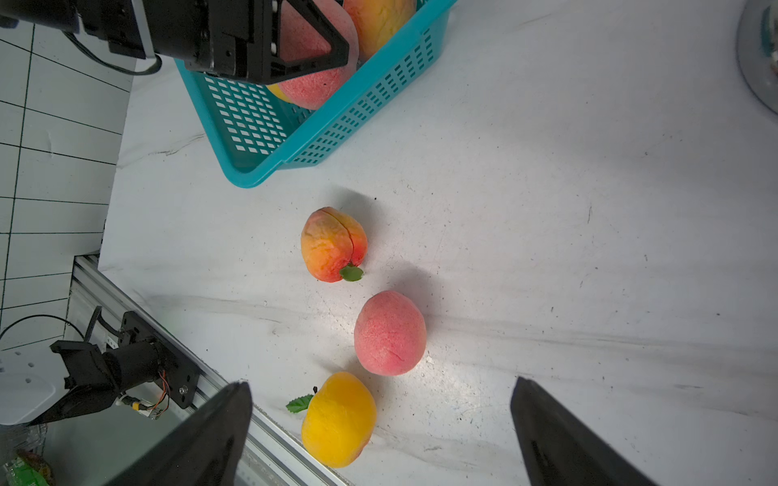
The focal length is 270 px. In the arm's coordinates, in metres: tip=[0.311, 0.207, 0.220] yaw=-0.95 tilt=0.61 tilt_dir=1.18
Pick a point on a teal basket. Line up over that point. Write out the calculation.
Teal basket: at (266, 135)
Where the gripper would land: (447, 304)
Gap right in the picture: about -0.198 m
Gap up in the picture: about 0.174 m
Picture right, in the arm's axes = (cos(yaw), sin(yaw)) = (cos(-0.95), sin(-0.95)) = (0.582, -0.813)
Picture up, in the arm's axes = (-sin(yaw), cos(yaw)) = (0.813, 0.582)
Move = gap right * picture right + gap up * picture up = -0.198 * (0.582, -0.813) + 0.174 * (0.813, 0.582) = (0.026, 0.262) m
Goal = tip + move = (0.311, 0.207) + (0.026, 0.262) = (0.337, 0.469) m
Length of the move = sqrt(0.026^2 + 0.262^2) = 0.263 m
Lined up already (within 0.02 m)? 0.263 >= 0.02, so no
